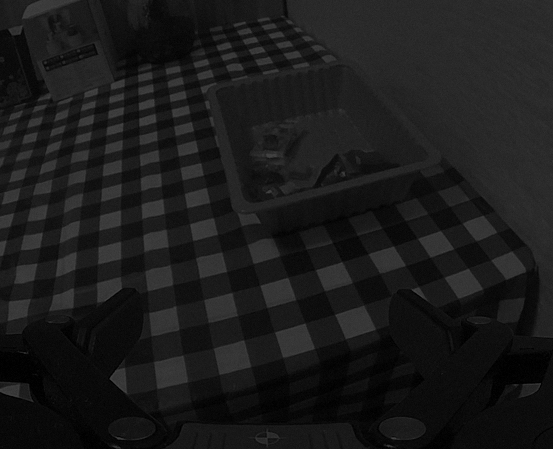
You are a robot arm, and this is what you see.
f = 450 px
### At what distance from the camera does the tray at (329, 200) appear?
17.9 inches

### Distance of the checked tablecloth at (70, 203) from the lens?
22.5 inches

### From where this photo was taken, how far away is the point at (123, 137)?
26.5 inches

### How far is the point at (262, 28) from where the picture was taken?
36.8 inches

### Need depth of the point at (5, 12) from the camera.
57.7 inches

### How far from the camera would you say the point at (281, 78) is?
24.4 inches

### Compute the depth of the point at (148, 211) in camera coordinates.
21.3 inches

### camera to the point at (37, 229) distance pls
21.4 inches

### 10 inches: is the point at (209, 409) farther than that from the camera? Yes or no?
Yes

